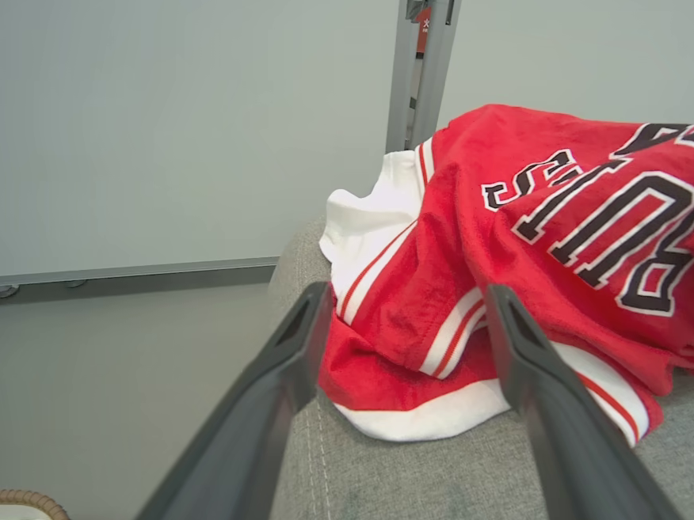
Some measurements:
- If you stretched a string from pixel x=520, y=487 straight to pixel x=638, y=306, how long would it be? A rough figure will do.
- Around 10 cm, point to point.
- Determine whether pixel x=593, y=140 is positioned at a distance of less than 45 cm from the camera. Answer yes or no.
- yes
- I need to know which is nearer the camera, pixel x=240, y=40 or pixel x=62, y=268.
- It looks like pixel x=240, y=40 is nearer.
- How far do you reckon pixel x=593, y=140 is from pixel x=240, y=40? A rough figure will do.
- Just about 46 cm.
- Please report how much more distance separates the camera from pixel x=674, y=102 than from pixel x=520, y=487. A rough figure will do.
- 47 cm.
